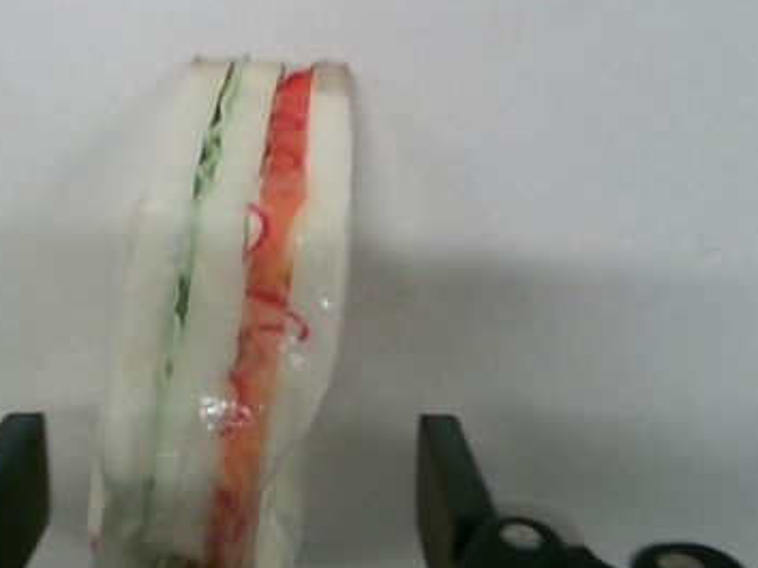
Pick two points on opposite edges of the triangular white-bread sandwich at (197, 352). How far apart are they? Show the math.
Physical size: about 4.5 cm
Edge pixels: (117, 340), (328, 373)
Apparent size = sqrt((328 - 117)^2 + (373 - 340)^2) = 214 px
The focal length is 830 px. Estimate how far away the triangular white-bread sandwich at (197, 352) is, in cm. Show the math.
Distance from the camera = focal length * physical size / apparent size = 830 * 4.5 / 214 = 17.5 cm
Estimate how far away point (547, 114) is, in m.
0.25
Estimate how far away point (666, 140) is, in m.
0.26
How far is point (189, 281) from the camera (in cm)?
17.2
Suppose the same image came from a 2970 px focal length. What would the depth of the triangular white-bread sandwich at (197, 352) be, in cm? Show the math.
Distance from the camera = focal length * physical size / apparent size = 2970 * 4.5 / 214 = 62.5 cm
